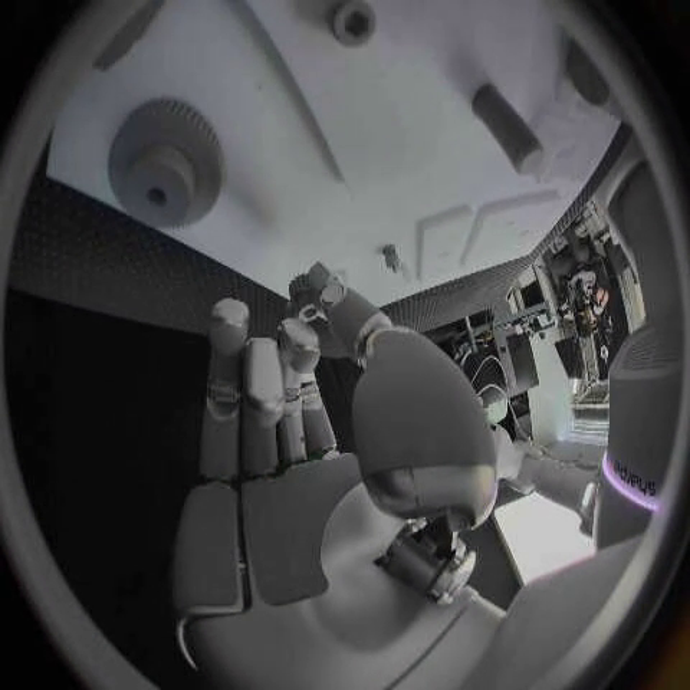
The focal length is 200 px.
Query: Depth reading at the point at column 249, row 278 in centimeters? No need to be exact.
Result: approximately 18 cm
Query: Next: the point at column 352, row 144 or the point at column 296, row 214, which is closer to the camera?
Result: the point at column 352, row 144
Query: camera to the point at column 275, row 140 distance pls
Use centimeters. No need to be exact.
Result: approximately 7 cm
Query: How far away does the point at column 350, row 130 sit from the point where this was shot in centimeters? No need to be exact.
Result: approximately 7 cm
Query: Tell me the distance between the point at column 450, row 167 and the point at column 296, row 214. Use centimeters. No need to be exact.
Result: approximately 11 cm
